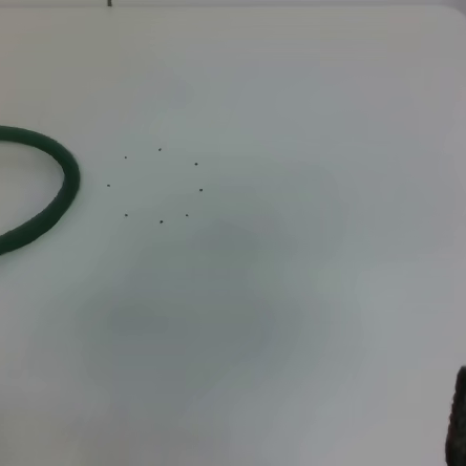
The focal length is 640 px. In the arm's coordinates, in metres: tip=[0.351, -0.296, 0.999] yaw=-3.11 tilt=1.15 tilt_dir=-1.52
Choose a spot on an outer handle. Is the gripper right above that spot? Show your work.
Outer handle: pixel (17, 237)
Where the gripper would land: below the picture
Offset right in the picture ~ -0.124 m
Offset up in the picture ~ 0.276 m
Picture right, in the arm's axes = (cos(yaw), sin(yaw)) = (cos(-3.11), sin(-3.11)) = (-1.000, -0.032)
Picture up, in the arm's axes = (-sin(yaw), cos(yaw)) = (0.032, -1.000)
Move = offset right * picture right + offset up * picture up = -0.124 * (-1.000, -0.032) + 0.276 * (0.032, -1.000) = (0.133, -0.272) m
Target = tip + move = (0.351, -0.296) + (0.133, -0.272) = (0.484, -0.568) m
Distance to move = sqrt(0.133**2 + (-0.272)**2) = 0.303 m
Lined up (within 0.02 m)? 0.303 >= 0.02, so no
